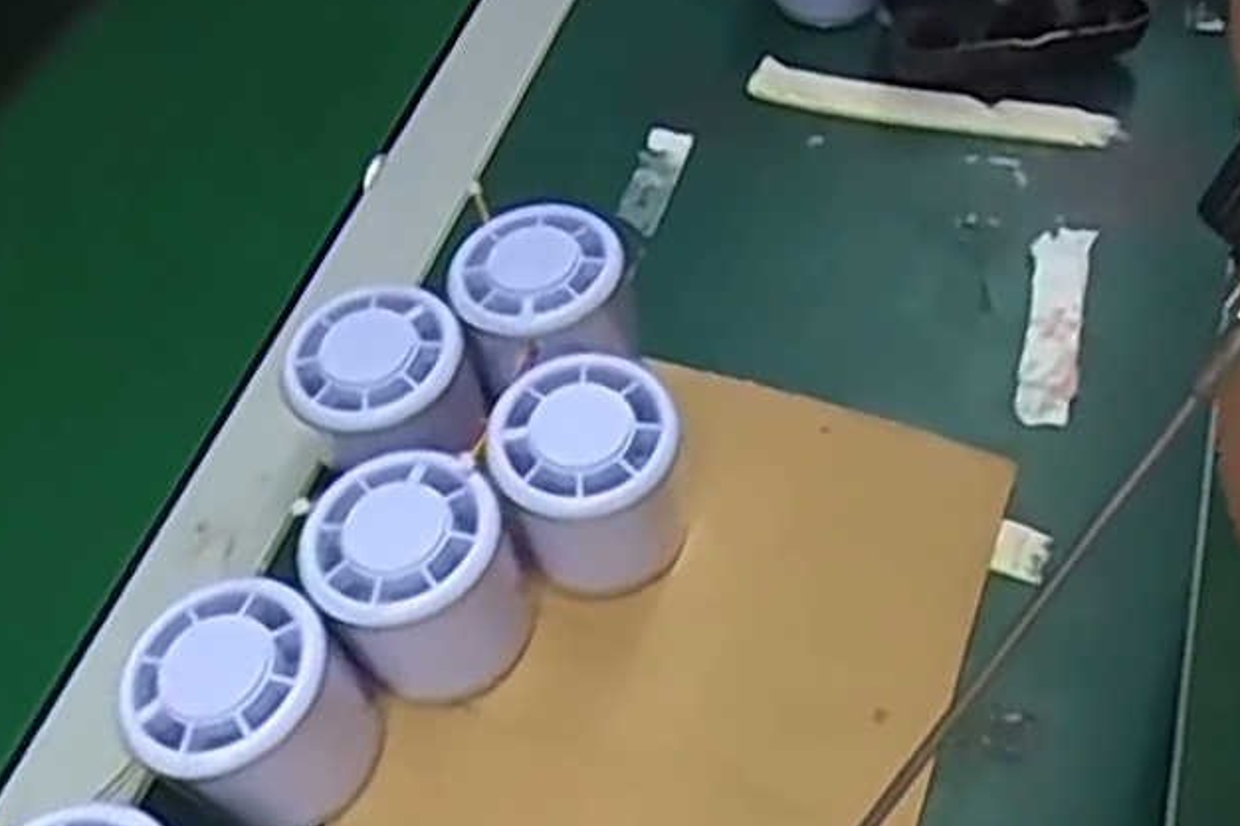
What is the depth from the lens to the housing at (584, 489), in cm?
43.9
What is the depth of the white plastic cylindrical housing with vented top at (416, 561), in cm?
42.2
